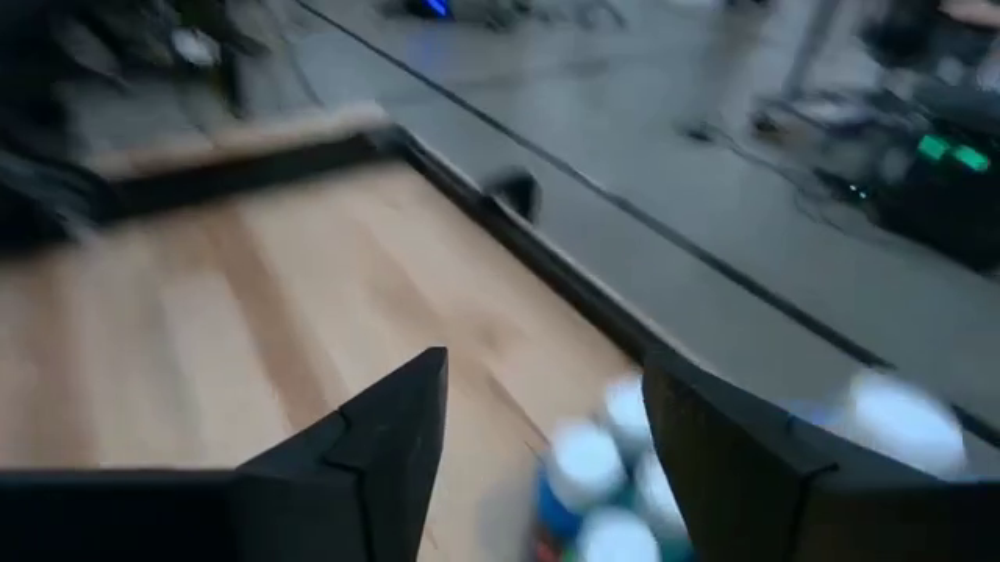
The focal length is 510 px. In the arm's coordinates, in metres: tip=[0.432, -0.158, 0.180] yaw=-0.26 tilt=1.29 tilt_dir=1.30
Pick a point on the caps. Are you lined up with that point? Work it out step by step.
Caps: at (591, 464)
Going straight down, the gripper lands: below the picture
Error right in the picture ≈ 0.028 m
Error up in the picture ≈ 0.036 m
Picture right, in the arm's axes = (cos(yaw), sin(yaw)) = (cos(-0.26), sin(-0.26)) = (0.966, -0.257)
Picture up, in the arm's axes = (-sin(yaw), cos(yaw)) = (0.257, 0.966)
Move = error right × picture right + error up × picture up = 0.028 × (0.966, -0.257) + 0.036 × (0.257, 0.966) = (0.036, 0.028) m
Target = tip + move = (0.432, -0.158) + (0.036, 0.028) = (0.468, -0.130) m
Length of the move = √(0.036² + 0.028²) = 0.046 m
Lined up (within 0.02 m)? 0.046 ≥ 0.02, so no
